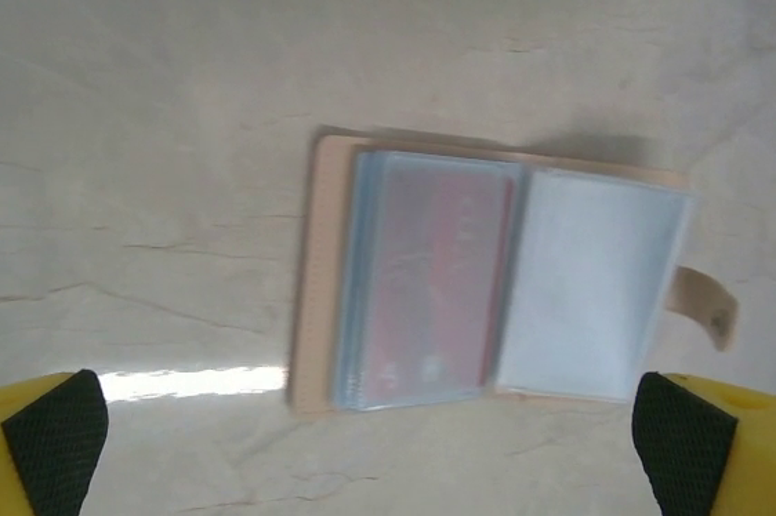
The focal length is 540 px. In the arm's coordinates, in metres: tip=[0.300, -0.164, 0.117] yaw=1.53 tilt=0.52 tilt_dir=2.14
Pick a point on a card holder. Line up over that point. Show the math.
Card holder: at (325, 279)
Where the gripper would land: (241, 259)
Gap right in the image ≈ 0.028 m
Gap up in the image ≈ -0.011 m
Image right, in the arm's axes = (cos(yaw), sin(yaw)) = (cos(1.53), sin(1.53)) = (0.041, 0.999)
Image up, in the arm's axes = (-sin(yaw), cos(yaw)) = (-0.999, 0.041)
Move = gap right × image right + gap up × image up = 0.028 × (0.041, 0.999) + (-0.011) × (-0.999, 0.041) = (0.012, 0.028) m
Goal = tip + move = (0.300, -0.164) + (0.012, 0.028) = (0.312, -0.136) m
Length of the move = √(0.012² + 0.028²) = 0.030 m
Lined up before moving (within 0.02 m)? 0.030 ≥ 0.02, so no
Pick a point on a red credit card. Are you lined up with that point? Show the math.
Red credit card: at (431, 279)
Where the gripper would land: (241, 259)
Gap right in the image ≈ 0.067 m
Gap up in the image ≈ -0.013 m
Image right, in the arm's axes = (cos(yaw), sin(yaw)) = (cos(1.53), sin(1.53)) = (0.041, 0.999)
Image up, in the arm's axes = (-sin(yaw), cos(yaw)) = (-0.999, 0.041)
Move = gap right × image right + gap up × image up = 0.067 × (0.041, 0.999) + (-0.013) × (-0.999, 0.041) = (0.016, 0.066) m
Goal = tip + move = (0.300, -0.164) + (0.016, 0.066) = (0.316, -0.098) m
Length of the move = √(0.016² + 0.066²) = 0.068 m
Lined up (within 0.02 m)? 0.068 ≥ 0.02, so no
